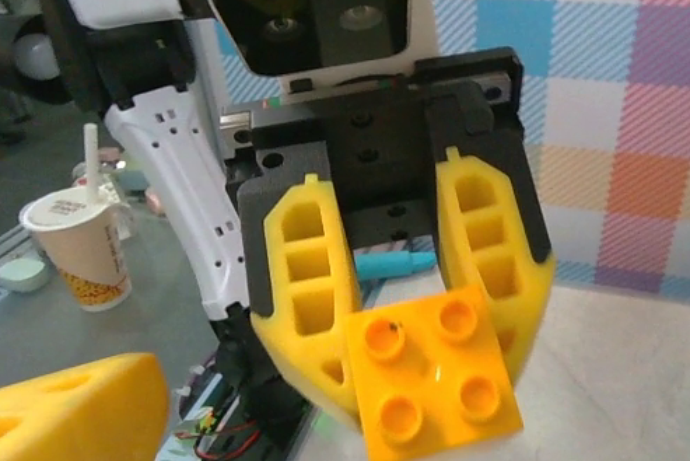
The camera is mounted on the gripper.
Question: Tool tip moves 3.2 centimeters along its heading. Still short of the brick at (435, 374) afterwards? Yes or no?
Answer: No.

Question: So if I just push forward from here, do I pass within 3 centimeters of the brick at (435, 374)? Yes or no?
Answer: Yes.

